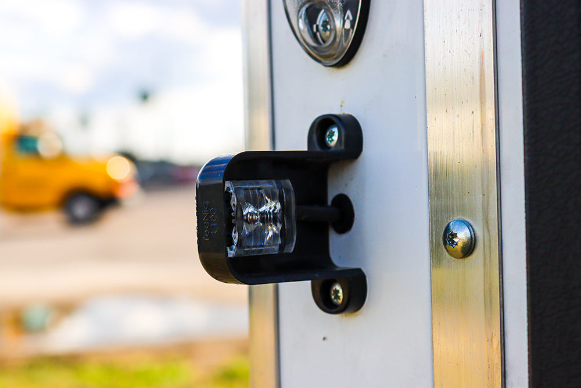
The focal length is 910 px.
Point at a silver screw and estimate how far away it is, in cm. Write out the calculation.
Position in the image: (458, 238)
Edge pixels: (457, 219), (460, 258)
Apparent span = √((460 - 457)² + (258 - 219)²) = 39 px
Actual span ≈ 1.2 cm
Depth = focal length × actual span / apparent span = 910 × 1.2 / 39 = 28.0 cm
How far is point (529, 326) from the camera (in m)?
0.255
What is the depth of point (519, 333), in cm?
25.8
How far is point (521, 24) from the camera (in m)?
0.256
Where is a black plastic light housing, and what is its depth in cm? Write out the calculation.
Position in the image: (302, 215)
Edge pixels: (255, 283), (321, 116)
Apparent span = √((321 - 255)² + (283 - 116)²) = 180 px
Actual span ≈ 6.2 cm
Depth = focal length × actual span / apparent span = 910 × 6.2 / 180 = 31.3 cm
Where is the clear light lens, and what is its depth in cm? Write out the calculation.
Position in the image: (261, 217)
Edge pixels: (261, 180), (262, 254)
Apparent span = √((262 - 261)² + (254 - 180)²) = 74 px
Actual span ≈ 2.5 cm
Depth = focal length × actual span / apparent span = 910 × 2.5 / 74 = 30.7 cm
